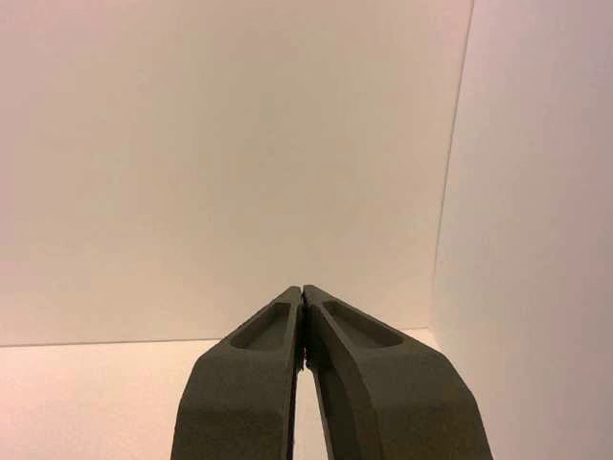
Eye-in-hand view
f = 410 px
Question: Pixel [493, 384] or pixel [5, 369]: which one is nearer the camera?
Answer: It looks like pixel [493, 384] is nearer.

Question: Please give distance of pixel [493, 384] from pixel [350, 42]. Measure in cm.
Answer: Around 44.8 cm, point to point.

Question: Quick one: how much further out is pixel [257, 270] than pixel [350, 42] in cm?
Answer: 11.7 cm, approximately.

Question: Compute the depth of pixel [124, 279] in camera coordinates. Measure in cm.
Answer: I'd say 60.7 cm.

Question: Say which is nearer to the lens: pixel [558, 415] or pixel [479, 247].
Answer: Pixel [558, 415], I think.

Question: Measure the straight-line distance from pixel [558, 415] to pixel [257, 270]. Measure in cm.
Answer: About 40.0 cm.

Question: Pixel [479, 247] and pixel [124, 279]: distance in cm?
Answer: Estimated: 50.2 cm.

